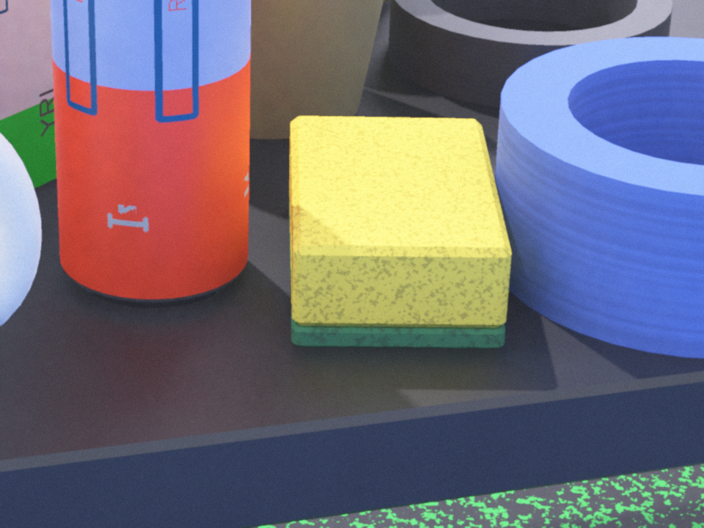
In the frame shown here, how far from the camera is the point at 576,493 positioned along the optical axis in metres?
1.649

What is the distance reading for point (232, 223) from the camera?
1.785ft

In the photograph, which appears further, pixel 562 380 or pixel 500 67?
pixel 500 67

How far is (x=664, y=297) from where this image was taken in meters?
0.525

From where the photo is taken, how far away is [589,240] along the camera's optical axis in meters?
0.529

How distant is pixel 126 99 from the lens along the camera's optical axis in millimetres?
513

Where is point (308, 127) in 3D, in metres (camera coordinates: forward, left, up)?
(0.584, 0.013, 0.040)

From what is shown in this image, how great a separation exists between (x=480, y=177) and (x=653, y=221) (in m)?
0.060

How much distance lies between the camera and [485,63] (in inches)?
26.53

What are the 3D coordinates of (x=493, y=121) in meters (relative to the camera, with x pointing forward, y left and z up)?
(0.669, -0.048, 0.048)

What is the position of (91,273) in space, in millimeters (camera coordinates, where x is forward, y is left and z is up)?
(542, 71, -3)

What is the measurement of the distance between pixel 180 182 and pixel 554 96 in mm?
114

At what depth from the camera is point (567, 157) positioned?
0.528m

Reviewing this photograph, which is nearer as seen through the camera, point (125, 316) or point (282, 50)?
point (125, 316)

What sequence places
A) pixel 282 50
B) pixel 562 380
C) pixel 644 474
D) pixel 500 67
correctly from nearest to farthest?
pixel 562 380
pixel 282 50
pixel 500 67
pixel 644 474

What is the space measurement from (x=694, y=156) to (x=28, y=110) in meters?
0.202

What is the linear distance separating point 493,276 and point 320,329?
0.048m

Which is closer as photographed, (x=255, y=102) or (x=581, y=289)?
(x=581, y=289)

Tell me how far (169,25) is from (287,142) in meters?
0.147

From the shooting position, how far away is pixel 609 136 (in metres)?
0.598

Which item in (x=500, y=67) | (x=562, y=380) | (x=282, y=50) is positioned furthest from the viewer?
(x=500, y=67)

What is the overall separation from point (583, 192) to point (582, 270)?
0.074ft

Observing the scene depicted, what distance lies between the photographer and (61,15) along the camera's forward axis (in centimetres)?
51.4
